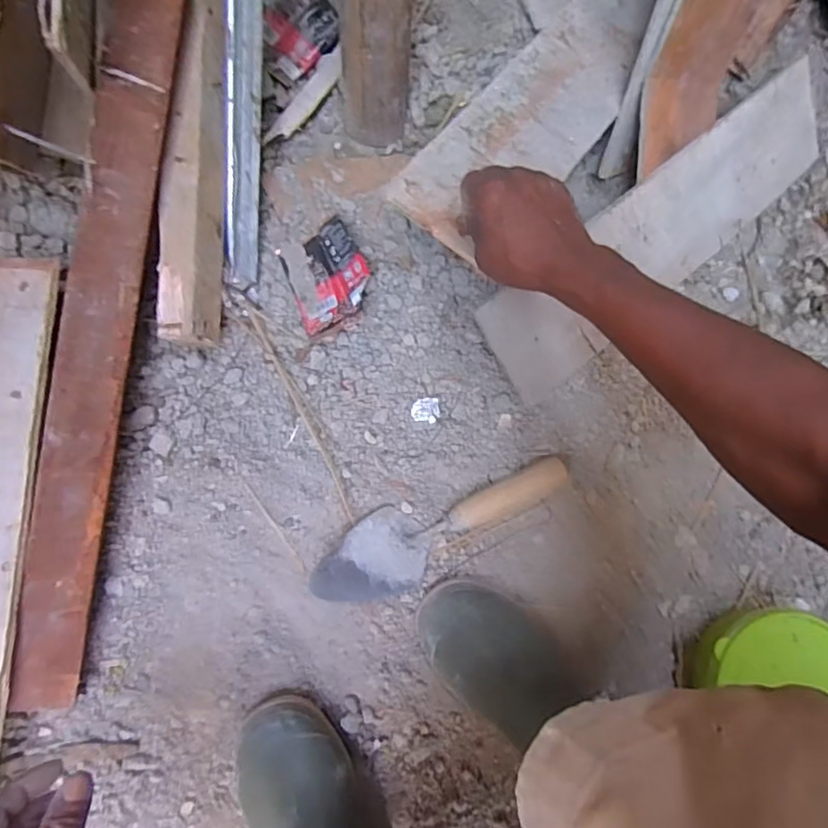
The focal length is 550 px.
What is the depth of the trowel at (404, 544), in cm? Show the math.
Edge pixels: (333, 601), (546, 456)
Actual size: about 27.1 cm
Size in pixels = sqrt((546 - 333)^2 + (601 - 456)^2) = 258 px
Depth = focal length * actual size / size in pixels = 550 * 27.1 / 258 = 57.8 cm
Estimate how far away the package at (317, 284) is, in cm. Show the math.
Edge pixels: (284, 246), (332, 328)
Actual size: about 9.9 cm
Size in pixels = sqrt((332 - 284)^2 + (328 - 246)^2) = 95 px
Depth = focal length * actual size / size in pixels = 550 * 9.9 / 95 = 57.3 cm
